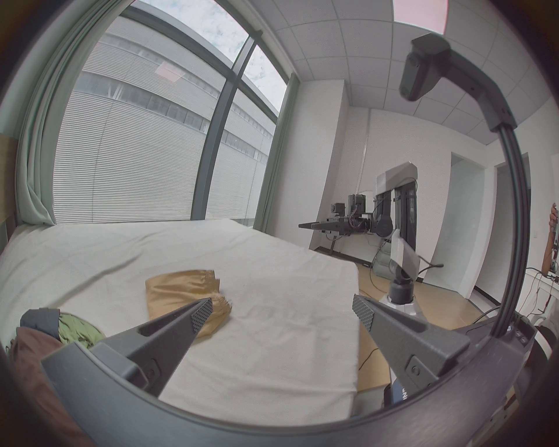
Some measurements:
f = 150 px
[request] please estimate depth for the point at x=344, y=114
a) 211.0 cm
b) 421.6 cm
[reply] a
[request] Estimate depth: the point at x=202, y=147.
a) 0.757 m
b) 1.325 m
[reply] b
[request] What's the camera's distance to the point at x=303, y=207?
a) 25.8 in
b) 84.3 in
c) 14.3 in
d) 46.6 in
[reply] b
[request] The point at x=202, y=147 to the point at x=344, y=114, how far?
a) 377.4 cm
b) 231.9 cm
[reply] b
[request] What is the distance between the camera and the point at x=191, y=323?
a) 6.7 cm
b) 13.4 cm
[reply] a
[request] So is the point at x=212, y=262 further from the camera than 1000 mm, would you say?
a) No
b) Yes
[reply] a
